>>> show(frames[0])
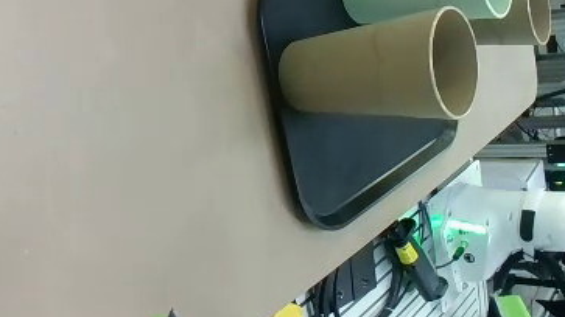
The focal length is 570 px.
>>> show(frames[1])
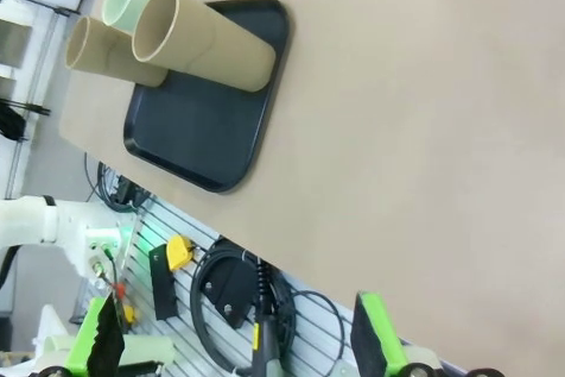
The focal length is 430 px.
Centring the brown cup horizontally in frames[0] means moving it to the left.
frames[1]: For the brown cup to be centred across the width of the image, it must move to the right.
